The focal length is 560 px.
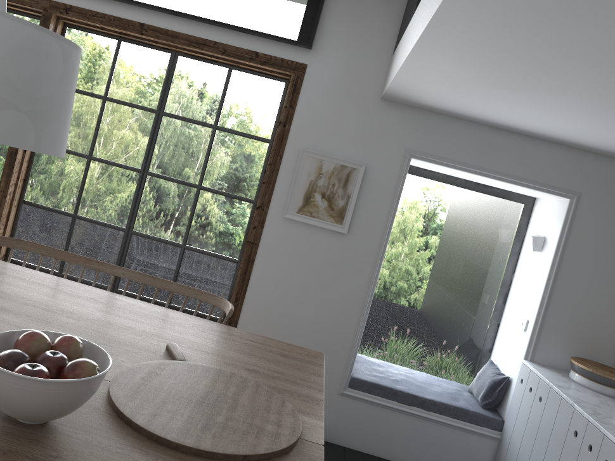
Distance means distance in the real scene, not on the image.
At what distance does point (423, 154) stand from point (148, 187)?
190 centimetres

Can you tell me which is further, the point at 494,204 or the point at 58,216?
the point at 494,204

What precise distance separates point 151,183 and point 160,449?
8.92 ft

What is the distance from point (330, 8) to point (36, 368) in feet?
9.94

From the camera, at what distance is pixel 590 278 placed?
3.71 metres

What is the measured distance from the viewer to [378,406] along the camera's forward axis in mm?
3807

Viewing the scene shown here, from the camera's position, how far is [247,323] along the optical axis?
149 inches

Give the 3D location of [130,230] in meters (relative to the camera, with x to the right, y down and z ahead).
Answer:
(-1.25, 0.00, 3.91)

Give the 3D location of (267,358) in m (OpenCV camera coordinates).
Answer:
(-0.16, 0.53, 2.34)

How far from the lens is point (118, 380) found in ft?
5.55

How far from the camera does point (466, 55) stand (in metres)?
2.24

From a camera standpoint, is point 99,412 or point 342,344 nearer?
point 99,412

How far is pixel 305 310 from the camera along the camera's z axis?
3.77m

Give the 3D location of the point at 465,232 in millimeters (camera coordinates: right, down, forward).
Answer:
(1188, 14, 4300)

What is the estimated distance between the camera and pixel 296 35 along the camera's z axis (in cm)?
376

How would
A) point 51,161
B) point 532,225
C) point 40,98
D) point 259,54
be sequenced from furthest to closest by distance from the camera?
point 532,225 → point 51,161 → point 259,54 → point 40,98

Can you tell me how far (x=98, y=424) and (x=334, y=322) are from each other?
2.43 m

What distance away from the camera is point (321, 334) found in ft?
12.4

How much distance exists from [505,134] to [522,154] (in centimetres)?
17

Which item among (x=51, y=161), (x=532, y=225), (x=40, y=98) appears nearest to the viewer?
(x=40, y=98)

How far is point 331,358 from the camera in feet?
12.5

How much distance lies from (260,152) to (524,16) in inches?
92.9

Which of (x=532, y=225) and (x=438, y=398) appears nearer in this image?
(x=438, y=398)
